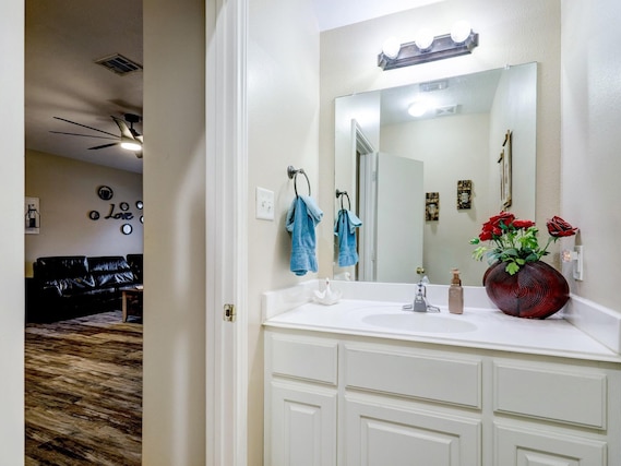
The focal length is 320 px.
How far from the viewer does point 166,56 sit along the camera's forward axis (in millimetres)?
1325

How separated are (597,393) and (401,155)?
130 cm

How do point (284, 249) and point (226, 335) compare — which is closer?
point (226, 335)

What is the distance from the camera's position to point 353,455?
3.81ft

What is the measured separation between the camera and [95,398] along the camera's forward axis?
242 centimetres

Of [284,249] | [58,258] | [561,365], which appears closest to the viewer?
[561,365]

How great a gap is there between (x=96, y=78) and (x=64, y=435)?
2844 mm

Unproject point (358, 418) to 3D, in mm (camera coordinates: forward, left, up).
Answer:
(1160, -175, -669)

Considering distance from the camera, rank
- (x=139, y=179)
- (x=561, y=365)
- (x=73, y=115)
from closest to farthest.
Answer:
1. (x=561, y=365)
2. (x=73, y=115)
3. (x=139, y=179)

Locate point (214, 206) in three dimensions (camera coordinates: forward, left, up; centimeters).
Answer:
(116, 34, 9)

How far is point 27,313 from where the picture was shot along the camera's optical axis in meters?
4.88

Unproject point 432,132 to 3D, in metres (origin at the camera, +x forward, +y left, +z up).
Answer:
(1.72, -0.66, 0.54)

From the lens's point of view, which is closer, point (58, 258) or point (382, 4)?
point (382, 4)

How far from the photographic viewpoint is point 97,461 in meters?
1.76

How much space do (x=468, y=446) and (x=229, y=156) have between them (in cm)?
125

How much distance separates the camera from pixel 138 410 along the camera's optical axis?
2.24m

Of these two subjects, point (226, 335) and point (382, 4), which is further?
point (382, 4)

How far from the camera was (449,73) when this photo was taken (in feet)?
5.50

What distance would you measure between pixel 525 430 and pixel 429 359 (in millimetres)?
327

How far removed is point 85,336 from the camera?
13.2 feet

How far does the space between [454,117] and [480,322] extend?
1043mm

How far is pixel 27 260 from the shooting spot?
17.0ft

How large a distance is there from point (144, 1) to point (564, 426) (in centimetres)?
213
